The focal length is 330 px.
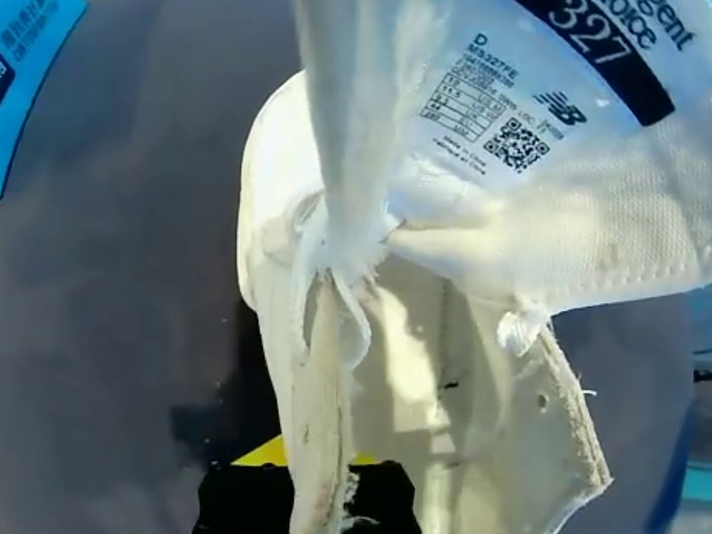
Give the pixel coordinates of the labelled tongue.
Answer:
[559,112]

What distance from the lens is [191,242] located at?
16.0 cm

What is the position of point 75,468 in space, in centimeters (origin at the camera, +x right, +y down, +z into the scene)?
(-16.2, 11.5, 11.0)

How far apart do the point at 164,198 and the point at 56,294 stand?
94mm

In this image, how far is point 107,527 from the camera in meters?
0.10

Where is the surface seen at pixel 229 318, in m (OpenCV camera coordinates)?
(-0.062, 0.025, 0.152)

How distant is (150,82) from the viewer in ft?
0.62

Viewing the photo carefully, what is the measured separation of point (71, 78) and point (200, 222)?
251mm

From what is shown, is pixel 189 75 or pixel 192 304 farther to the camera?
pixel 189 75

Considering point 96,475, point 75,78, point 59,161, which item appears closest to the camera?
point 96,475

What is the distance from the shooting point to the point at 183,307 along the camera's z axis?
0.491 ft

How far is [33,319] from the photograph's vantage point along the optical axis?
130 millimetres

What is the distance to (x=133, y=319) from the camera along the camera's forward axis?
0.470 feet

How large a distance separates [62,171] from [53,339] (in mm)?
126

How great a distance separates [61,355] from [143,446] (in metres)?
0.08

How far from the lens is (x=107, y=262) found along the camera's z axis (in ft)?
0.49

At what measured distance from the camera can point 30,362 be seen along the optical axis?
12.2 cm

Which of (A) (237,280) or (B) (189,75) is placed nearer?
(A) (237,280)
